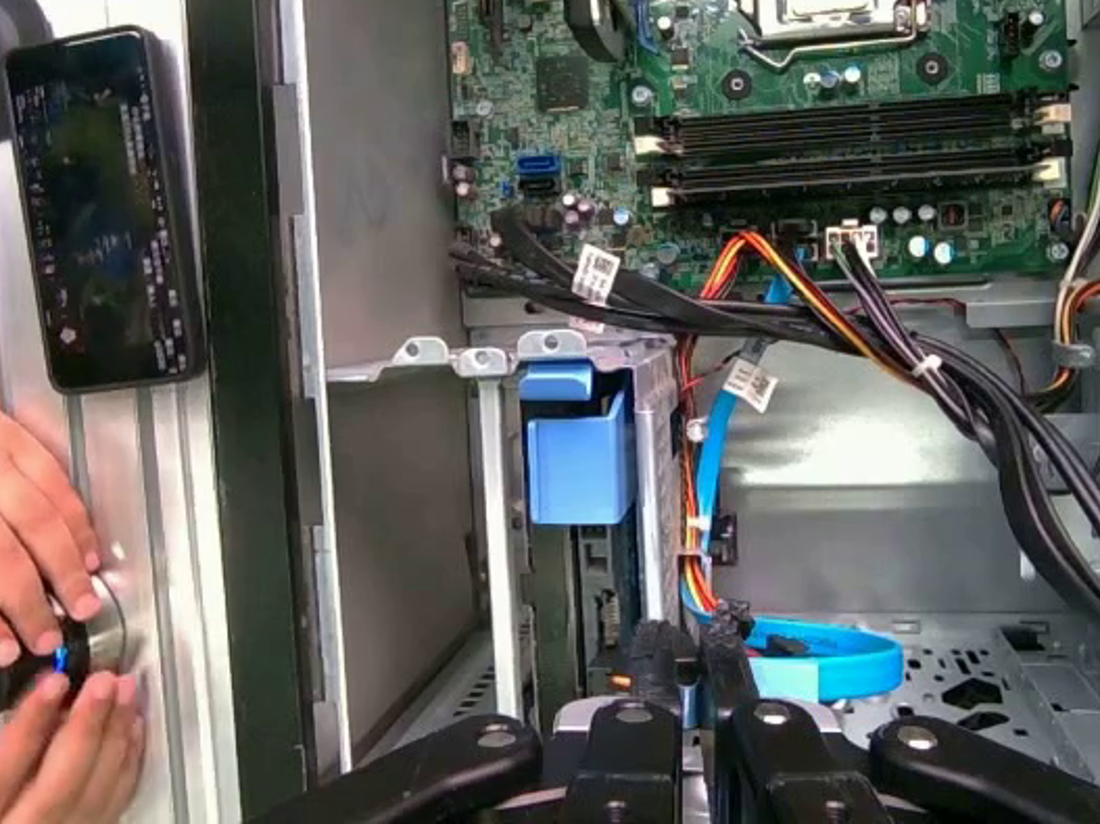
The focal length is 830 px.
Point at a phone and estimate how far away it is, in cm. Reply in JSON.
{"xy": [94, 209], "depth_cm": 38.4}
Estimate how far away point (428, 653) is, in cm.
29.8
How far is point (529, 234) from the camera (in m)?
0.28
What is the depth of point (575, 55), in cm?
34.0
